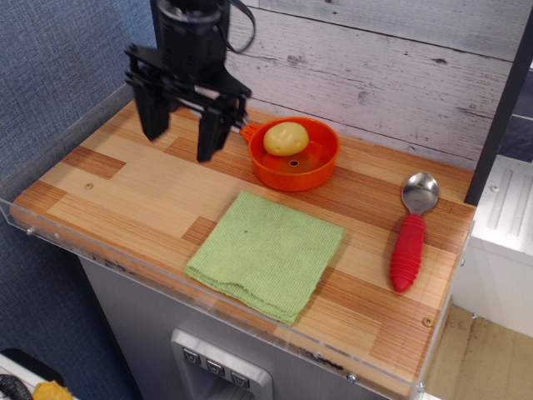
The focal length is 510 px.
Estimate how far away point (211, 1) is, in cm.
33.0
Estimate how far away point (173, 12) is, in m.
0.325
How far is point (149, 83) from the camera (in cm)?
37.6
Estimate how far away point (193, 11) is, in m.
0.323
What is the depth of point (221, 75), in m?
0.365
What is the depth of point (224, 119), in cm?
36.8
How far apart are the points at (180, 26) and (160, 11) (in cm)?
1.5
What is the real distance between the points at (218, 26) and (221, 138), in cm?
8.6
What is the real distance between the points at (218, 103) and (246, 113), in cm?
2.2
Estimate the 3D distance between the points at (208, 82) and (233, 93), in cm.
2.0
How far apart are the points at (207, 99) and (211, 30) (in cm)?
5.0
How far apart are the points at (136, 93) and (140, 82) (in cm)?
1.0
